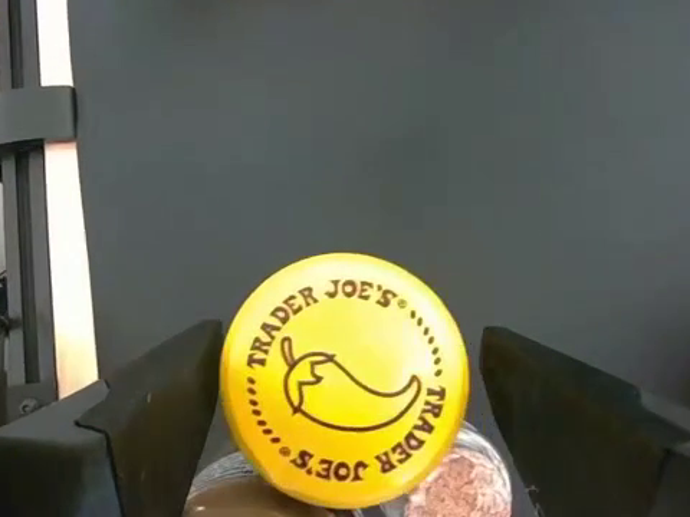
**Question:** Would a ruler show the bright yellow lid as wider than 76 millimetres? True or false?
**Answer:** False.

